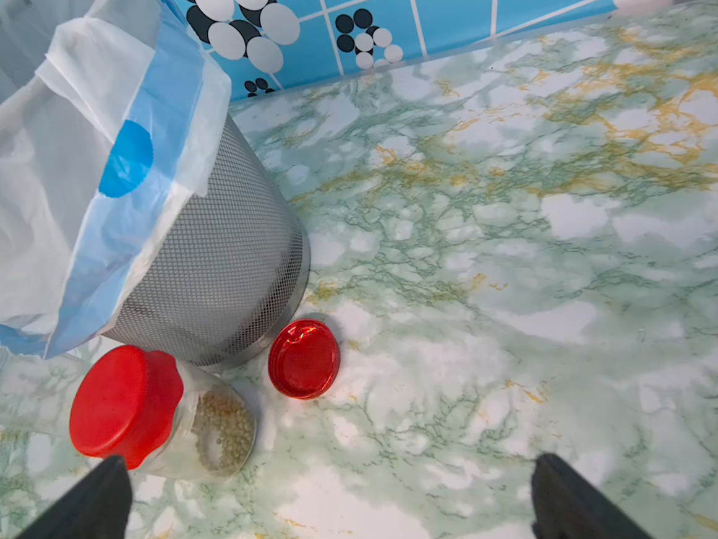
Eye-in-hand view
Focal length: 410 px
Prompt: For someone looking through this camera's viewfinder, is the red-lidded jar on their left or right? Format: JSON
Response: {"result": "left"}

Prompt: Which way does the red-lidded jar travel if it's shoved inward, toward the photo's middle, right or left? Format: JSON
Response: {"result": "right"}

